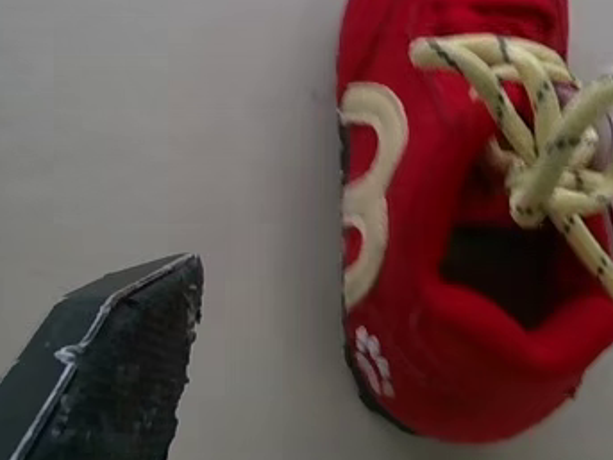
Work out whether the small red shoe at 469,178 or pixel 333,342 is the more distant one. pixel 333,342
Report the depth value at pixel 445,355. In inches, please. 5.7 inches
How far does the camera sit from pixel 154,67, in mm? 215 millimeters
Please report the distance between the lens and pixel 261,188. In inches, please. 8.1 inches
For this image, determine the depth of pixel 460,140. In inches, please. 5.7 inches
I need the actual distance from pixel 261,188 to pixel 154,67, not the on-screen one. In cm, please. 5.0 centimeters
